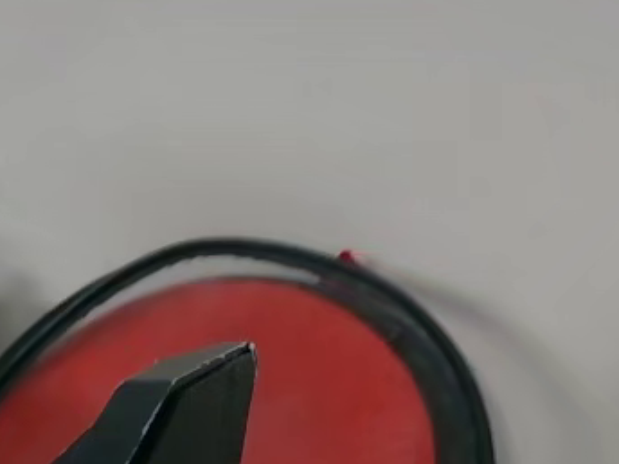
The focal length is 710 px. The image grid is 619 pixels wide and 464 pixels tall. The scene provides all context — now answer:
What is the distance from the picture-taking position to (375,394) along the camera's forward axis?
23.0 centimetres

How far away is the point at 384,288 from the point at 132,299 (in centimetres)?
9.1

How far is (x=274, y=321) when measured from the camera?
25.1 centimetres

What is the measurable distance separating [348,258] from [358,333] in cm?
4.5

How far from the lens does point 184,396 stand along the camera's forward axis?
0.077 m

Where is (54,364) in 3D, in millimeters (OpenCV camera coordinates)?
(-87, 46, 253)

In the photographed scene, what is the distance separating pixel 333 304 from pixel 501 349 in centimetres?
6.4

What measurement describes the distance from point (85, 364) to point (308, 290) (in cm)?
7.9

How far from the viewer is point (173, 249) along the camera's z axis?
0.983ft

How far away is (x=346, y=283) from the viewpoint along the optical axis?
264 mm

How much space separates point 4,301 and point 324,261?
14.3cm

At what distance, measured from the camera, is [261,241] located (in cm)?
29.2

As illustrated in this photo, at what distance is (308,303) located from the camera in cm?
25.7

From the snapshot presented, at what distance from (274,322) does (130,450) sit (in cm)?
18.2

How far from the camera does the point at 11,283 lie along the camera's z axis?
0.323 m

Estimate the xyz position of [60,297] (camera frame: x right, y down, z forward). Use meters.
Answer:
(-0.104, 0.028, 0.313)

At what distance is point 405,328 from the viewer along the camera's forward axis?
24.5cm

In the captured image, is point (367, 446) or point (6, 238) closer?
point (367, 446)

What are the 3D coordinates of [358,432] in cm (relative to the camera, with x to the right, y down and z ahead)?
(1.6, 6.4, 22.3)
